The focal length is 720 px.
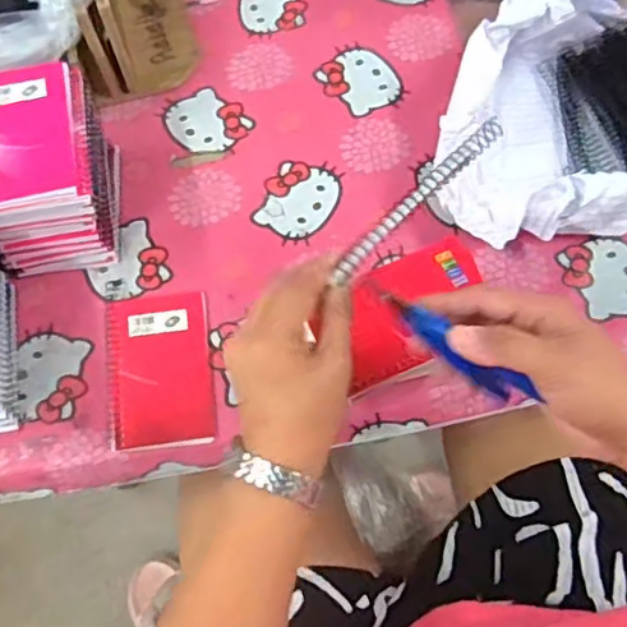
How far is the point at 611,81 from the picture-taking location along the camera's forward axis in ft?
2.28

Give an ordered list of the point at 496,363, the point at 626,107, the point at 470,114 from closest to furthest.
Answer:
1. the point at 496,363
2. the point at 470,114
3. the point at 626,107

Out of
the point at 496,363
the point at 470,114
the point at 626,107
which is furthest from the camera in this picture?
the point at 626,107

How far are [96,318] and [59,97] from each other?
0.626ft

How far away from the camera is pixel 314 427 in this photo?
1.337 ft

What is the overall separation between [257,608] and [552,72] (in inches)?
22.92

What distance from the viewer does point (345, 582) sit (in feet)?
1.98

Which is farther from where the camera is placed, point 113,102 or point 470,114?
point 113,102

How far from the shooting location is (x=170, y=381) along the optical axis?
0.61 metres

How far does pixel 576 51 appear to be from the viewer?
71.0 centimetres

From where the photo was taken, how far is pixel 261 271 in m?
0.65

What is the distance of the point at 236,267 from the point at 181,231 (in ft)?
0.21

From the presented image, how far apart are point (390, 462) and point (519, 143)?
34.5cm

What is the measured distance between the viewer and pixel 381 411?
605mm

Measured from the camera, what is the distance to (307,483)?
41.0 centimetres

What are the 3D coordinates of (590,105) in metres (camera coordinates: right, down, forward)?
(0.272, -0.204, 0.700)

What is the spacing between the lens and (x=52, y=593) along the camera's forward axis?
1.25 metres

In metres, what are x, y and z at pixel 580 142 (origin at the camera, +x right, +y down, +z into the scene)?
(0.256, -0.165, 0.687)

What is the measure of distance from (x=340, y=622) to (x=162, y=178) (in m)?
0.42

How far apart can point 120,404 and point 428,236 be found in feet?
1.02

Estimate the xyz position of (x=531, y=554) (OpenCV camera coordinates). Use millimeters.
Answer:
(176, 194, 592)

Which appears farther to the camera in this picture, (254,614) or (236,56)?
(236,56)
